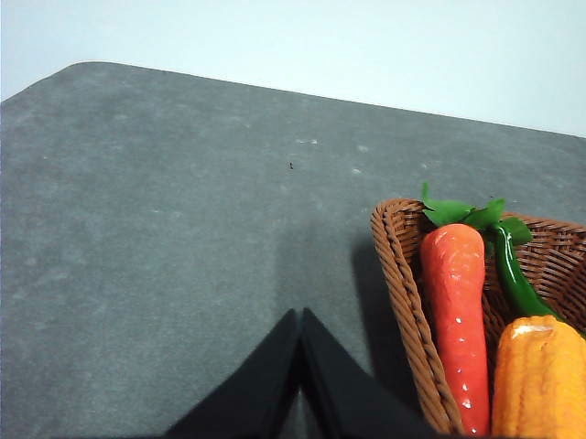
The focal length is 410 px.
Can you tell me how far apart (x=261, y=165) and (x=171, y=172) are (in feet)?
0.32

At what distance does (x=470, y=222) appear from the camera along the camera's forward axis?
11.83 inches

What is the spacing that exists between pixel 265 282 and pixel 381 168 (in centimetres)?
26.2

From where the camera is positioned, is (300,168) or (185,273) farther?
(300,168)

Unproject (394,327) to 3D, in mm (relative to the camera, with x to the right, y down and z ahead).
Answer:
(63, 77, 293)

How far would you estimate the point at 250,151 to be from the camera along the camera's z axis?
1.619 feet

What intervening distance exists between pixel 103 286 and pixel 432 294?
0.22m

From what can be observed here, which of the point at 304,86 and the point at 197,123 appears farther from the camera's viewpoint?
the point at 304,86

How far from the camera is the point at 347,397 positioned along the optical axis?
7.8 centimetres

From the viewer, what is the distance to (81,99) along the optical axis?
53.6 cm

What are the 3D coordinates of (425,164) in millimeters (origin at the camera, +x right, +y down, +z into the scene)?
(159, -72, 549)

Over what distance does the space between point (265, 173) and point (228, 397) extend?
0.39 meters

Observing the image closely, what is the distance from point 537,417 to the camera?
18.8cm

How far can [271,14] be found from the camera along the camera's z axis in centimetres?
64.7

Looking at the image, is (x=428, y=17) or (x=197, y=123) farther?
(x=428, y=17)

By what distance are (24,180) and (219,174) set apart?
171mm

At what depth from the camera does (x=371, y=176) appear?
492 millimetres

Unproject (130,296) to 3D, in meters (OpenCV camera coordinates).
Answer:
(-0.116, 0.052, 0.277)

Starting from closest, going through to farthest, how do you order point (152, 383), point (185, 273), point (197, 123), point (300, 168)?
point (152, 383), point (185, 273), point (300, 168), point (197, 123)

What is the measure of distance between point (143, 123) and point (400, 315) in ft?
1.36

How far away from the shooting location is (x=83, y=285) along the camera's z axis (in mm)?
278

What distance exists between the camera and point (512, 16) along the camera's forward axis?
658 mm

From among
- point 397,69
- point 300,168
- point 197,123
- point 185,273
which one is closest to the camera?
point 185,273
